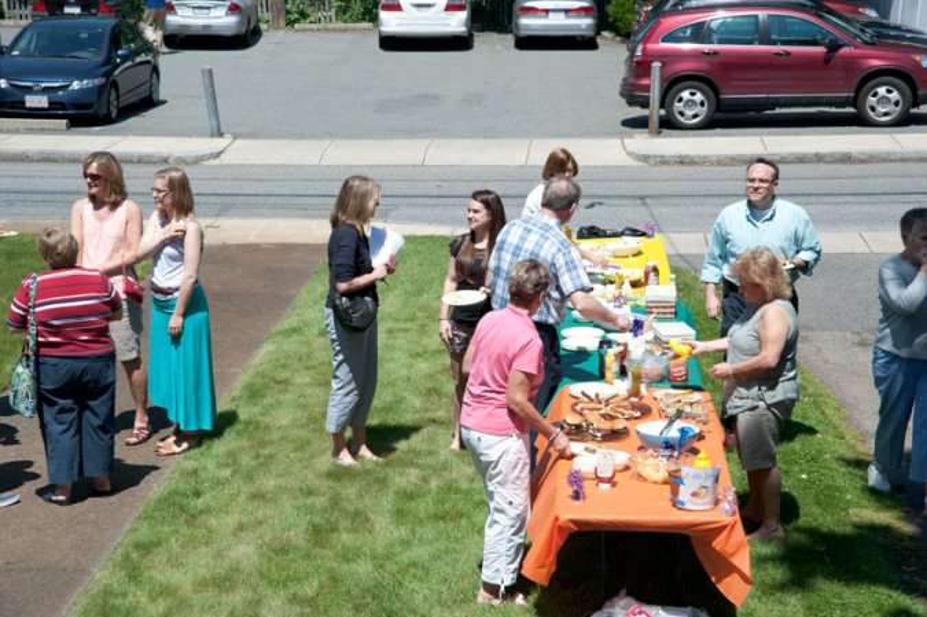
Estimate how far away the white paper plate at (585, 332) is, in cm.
870.3
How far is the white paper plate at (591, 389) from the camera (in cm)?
755.9
